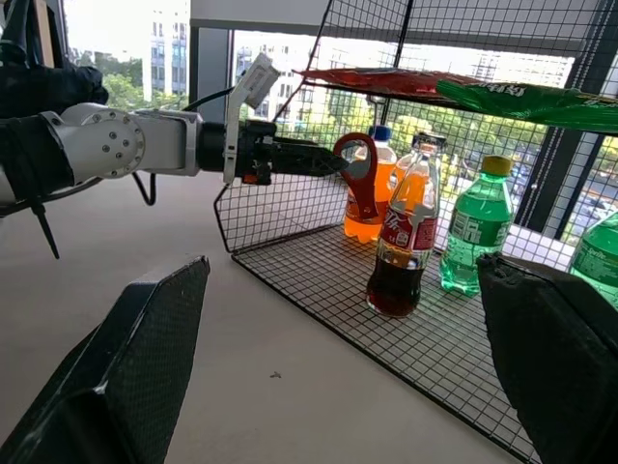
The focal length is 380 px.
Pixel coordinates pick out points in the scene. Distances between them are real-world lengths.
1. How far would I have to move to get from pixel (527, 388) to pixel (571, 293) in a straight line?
2.1 centimetres
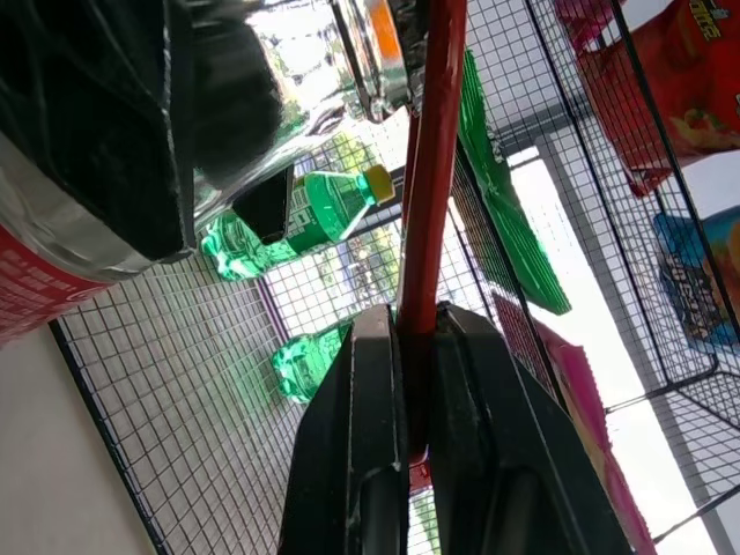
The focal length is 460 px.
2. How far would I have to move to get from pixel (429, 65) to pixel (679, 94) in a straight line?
37.0 centimetres
